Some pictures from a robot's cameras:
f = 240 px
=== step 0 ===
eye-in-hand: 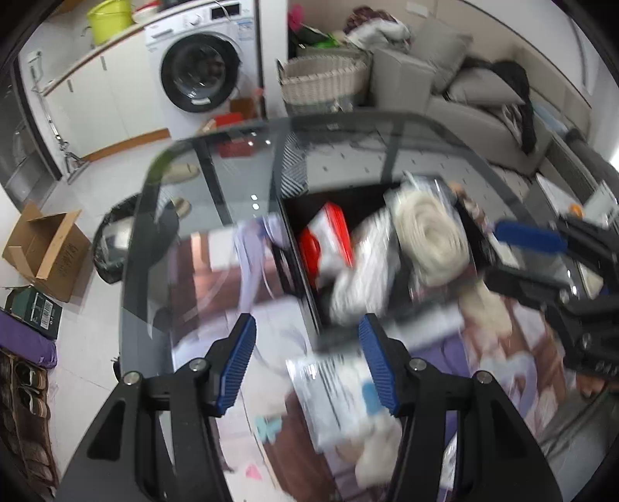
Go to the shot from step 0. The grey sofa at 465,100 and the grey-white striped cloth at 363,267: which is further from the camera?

grey sofa

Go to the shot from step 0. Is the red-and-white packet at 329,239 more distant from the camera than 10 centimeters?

yep

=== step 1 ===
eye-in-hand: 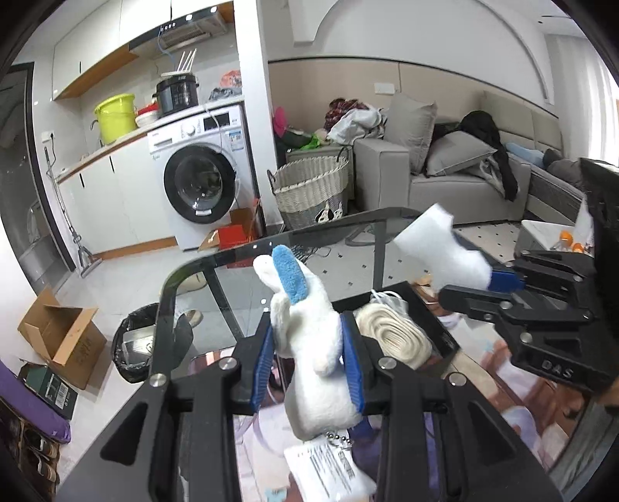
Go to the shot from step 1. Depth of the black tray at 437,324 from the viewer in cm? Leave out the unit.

22.7

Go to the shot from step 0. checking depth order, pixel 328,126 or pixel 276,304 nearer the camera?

pixel 276,304

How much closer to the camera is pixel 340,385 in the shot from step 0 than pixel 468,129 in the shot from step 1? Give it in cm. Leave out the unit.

107.4

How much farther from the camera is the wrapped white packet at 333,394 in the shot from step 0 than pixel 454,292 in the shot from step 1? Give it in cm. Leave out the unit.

3.8

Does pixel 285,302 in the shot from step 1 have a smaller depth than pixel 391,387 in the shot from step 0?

nope

